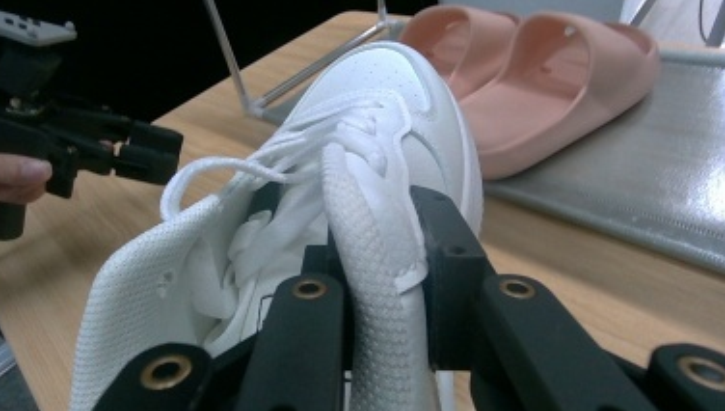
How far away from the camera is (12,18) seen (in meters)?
0.24

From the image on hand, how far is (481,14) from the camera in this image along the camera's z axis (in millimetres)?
391

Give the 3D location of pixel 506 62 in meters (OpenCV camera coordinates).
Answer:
(0.128, -0.128, 0.374)

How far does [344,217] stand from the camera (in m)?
0.09

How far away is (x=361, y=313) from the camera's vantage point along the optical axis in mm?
80

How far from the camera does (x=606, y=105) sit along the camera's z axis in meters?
0.33

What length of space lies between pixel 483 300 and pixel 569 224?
0.809 feet

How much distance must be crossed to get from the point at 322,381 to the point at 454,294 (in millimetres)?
34

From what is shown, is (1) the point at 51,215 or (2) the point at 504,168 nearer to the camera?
(2) the point at 504,168

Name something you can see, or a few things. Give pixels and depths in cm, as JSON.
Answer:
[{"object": "white sneaker", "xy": [382, 110], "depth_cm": 14.8}, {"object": "pink slides", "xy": [533, 72], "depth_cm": 37.5}]

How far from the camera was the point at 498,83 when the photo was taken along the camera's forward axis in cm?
36.9

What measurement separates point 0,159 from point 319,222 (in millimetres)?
243

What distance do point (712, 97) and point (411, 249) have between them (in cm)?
40.5

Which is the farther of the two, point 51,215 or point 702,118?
point 51,215

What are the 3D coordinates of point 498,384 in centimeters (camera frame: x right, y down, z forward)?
(2.2, 3.0, 7.0)

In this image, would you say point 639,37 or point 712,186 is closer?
point 712,186

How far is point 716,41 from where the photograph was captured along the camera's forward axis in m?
1.41

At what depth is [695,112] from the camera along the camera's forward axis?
346mm
